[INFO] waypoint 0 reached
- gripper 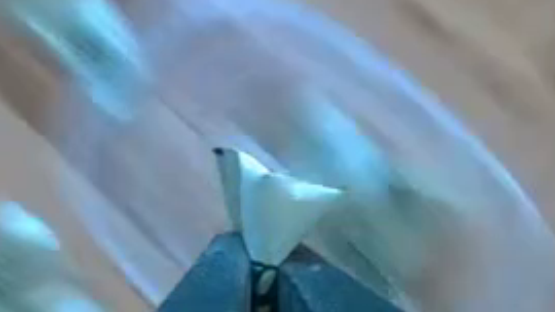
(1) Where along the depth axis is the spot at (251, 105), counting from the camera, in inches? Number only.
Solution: 9.9
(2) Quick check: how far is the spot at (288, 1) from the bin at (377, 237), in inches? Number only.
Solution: 3.8
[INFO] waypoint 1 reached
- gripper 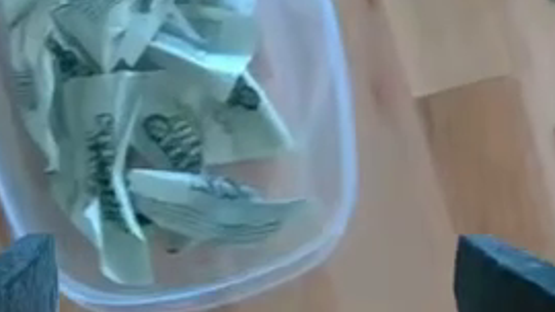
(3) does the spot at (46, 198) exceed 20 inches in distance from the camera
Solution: nope
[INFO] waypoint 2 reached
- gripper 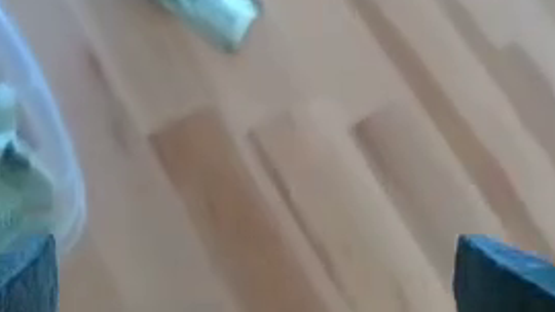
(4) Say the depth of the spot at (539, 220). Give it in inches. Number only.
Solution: 13.8
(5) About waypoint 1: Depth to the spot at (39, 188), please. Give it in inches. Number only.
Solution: 8.2
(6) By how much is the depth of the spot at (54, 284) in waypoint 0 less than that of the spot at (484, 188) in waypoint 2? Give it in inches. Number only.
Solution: 3.7
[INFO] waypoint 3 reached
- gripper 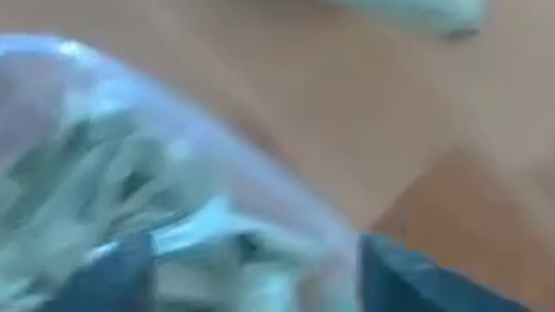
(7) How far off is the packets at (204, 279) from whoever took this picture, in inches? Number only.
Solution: 7.3
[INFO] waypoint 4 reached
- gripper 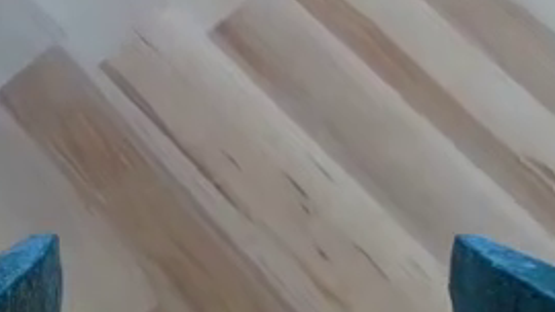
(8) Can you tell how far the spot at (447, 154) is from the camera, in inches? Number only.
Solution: 12.0
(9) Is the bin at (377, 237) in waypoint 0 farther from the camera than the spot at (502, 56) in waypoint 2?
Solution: nope
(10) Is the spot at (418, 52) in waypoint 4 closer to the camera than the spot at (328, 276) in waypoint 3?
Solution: nope
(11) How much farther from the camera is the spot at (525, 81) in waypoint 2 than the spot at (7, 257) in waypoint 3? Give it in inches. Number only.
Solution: 7.0
